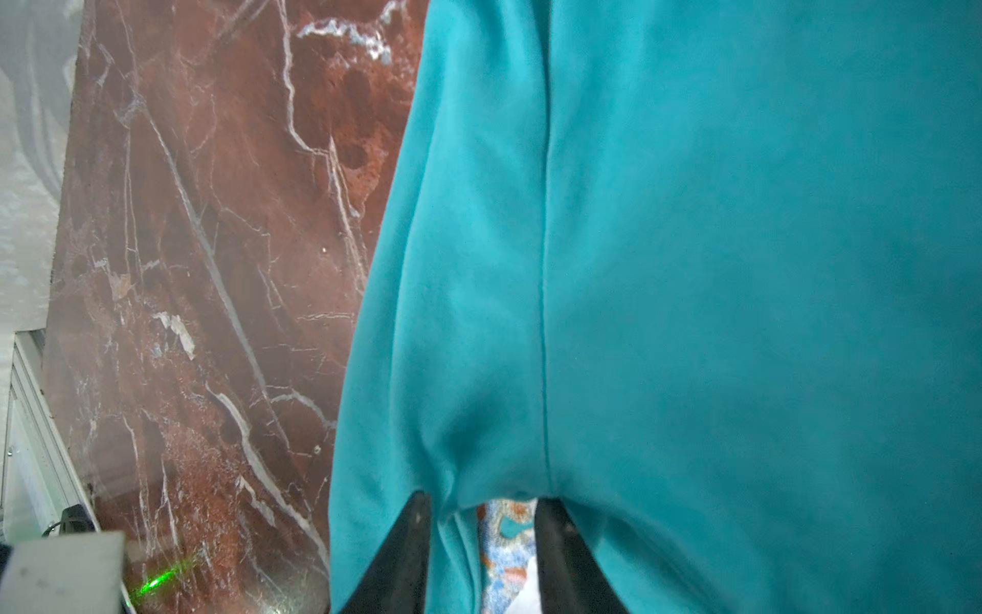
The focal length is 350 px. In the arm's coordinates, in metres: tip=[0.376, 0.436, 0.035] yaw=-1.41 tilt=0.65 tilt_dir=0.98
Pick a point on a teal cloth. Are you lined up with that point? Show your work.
Teal cloth: pixel (670, 321)
Going straight down, the gripper lands at: (493, 485)
Error right in the image: about 0.046 m
Error up in the image: about 0.048 m
Image right, in the arm's axes = (cos(yaw), sin(yaw)) = (cos(-1.41), sin(-1.41)) = (0.160, -0.987)
Image up, in the arm's axes = (-sin(yaw), cos(yaw)) = (0.987, 0.160)
Move = error right * image right + error up * image up = 0.046 * (0.160, -0.987) + 0.048 * (0.987, 0.160) = (0.055, -0.038) m
Goal = tip + move = (0.376, 0.436) + (0.055, -0.038) = (0.431, 0.398) m
Length of the move = sqrt(0.055^2 + (-0.038)^2) = 0.067 m
Lined up (within 0.02 m)? 0.067 >= 0.02, so no
